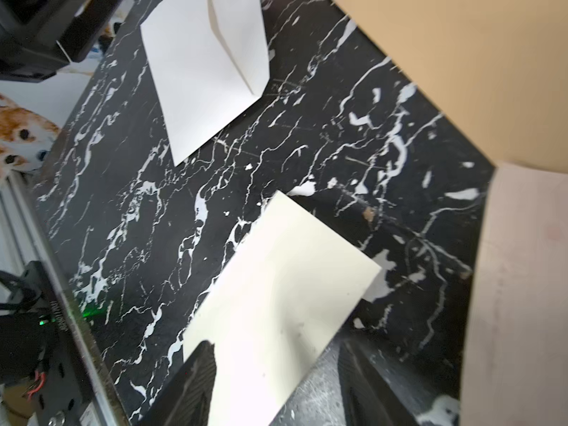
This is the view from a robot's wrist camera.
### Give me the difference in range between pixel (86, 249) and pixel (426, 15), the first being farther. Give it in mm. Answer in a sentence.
From the camera, pixel (86, 249) is more distant than pixel (426, 15) by 101 millimetres.

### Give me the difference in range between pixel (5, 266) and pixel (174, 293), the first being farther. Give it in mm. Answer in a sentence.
From the camera, pixel (5, 266) is more distant than pixel (174, 293) by 127 millimetres.

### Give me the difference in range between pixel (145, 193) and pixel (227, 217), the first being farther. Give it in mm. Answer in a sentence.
From the camera, pixel (145, 193) is more distant than pixel (227, 217) by 49 millimetres.

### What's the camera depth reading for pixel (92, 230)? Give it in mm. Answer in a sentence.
The z-distance from the camera to pixel (92, 230) is 280 millimetres.

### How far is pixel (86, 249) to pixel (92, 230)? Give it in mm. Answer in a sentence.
The straight-line distance between pixel (86, 249) and pixel (92, 230) is 22 millimetres.

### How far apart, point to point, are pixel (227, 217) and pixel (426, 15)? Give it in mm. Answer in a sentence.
The distance from pixel (227, 217) to pixel (426, 15) is 207 millimetres.

